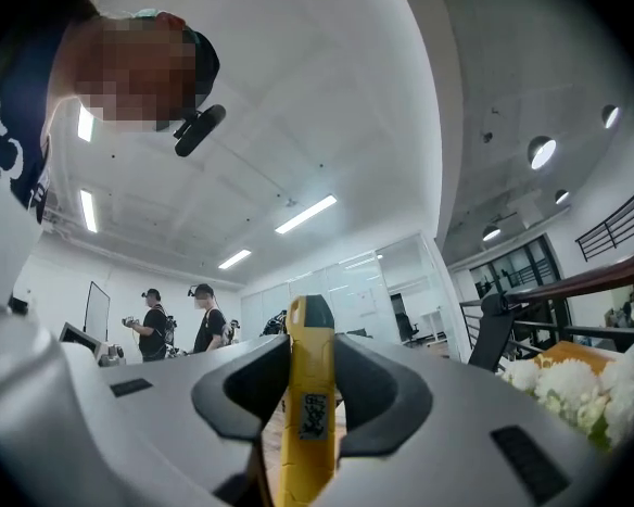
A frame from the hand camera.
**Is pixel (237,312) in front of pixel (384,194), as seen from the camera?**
No.

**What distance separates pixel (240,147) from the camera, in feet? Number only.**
7.4

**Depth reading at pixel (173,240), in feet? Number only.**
13.0

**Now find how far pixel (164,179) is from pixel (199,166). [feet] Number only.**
2.9

